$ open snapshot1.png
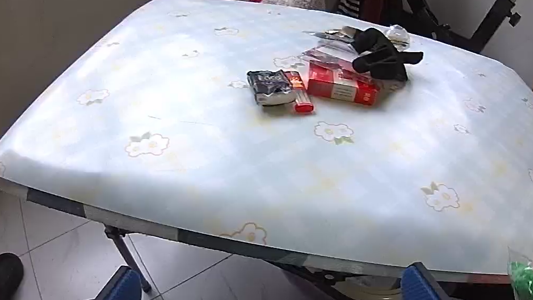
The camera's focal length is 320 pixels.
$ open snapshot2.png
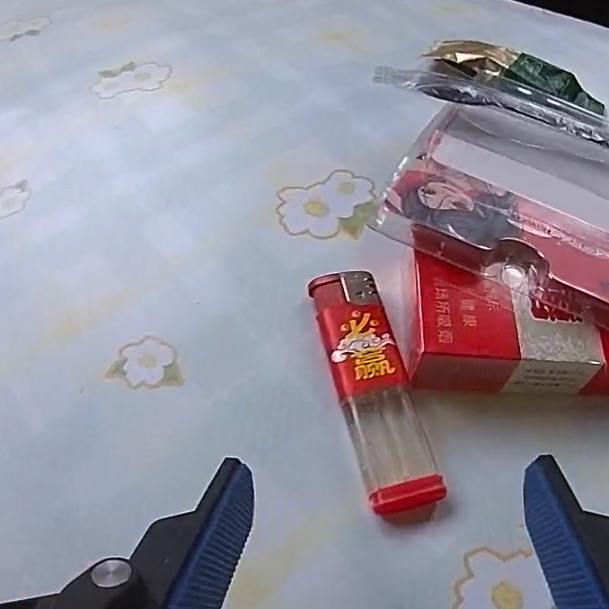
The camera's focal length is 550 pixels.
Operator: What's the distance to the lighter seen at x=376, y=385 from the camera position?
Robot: 16.7 cm
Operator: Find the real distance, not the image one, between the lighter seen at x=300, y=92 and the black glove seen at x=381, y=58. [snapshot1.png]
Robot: 12.6 cm
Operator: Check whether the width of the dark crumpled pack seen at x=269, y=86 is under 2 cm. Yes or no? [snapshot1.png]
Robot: No
